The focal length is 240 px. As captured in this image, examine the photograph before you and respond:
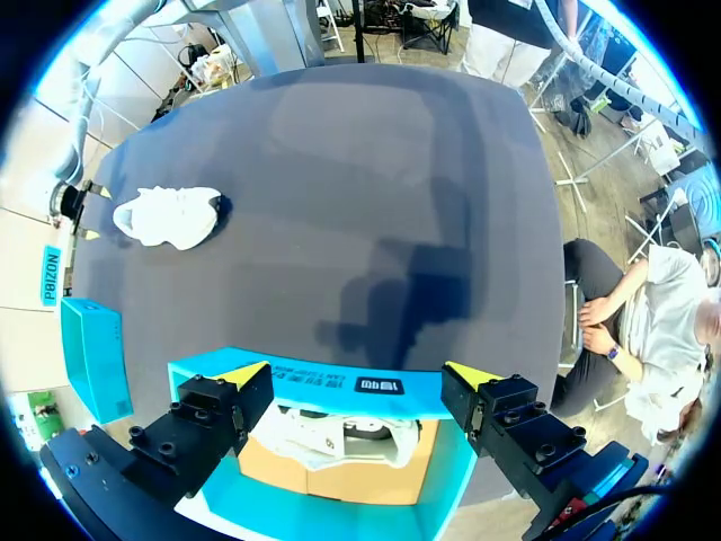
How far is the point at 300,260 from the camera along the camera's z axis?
1.173 ft

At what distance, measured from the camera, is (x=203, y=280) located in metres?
0.37

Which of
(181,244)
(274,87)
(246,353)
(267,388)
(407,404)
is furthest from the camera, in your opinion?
(274,87)

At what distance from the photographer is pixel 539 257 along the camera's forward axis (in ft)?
1.07

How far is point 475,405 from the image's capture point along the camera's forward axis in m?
0.07

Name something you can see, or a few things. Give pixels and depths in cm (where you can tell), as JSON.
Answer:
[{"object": "brown cardboard floor", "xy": [361, 481]}, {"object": "teal shoebox", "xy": [305, 372], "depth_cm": 28.8}]

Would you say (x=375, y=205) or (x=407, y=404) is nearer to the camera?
(x=407, y=404)

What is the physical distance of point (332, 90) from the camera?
0.39 m

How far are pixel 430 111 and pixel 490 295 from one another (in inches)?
14.29

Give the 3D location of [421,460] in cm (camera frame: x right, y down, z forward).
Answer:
(10.6, 30.9, 30.1)

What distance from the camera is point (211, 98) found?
0.43m

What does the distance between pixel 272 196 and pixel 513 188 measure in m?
0.43

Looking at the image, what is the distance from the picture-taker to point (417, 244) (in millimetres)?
346

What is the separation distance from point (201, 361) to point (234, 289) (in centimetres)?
14.2

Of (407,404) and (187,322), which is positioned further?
(187,322)

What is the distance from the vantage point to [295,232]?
36.3 centimetres

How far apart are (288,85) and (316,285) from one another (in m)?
0.47

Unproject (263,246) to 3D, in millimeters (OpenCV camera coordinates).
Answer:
(-156, -49, 365)
